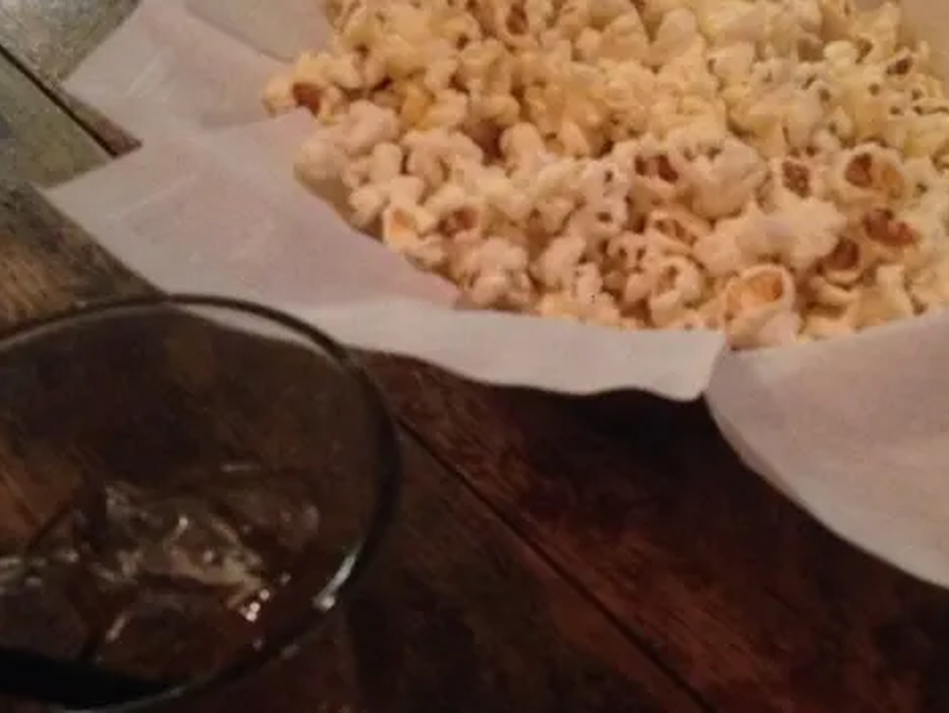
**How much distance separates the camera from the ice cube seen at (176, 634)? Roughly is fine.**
0.40 m

